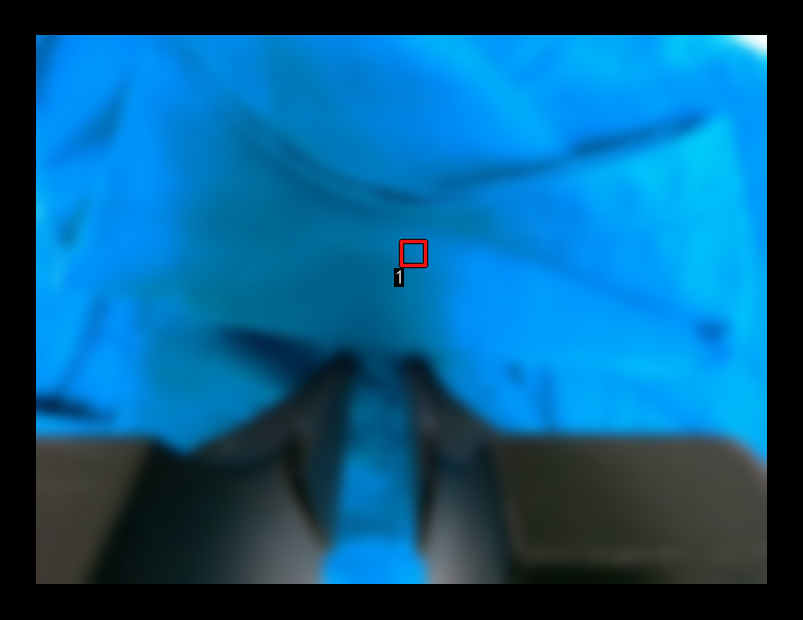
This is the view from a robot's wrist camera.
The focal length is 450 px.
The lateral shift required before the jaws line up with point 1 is 11 mm right.
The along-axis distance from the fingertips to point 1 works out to 10 mm.
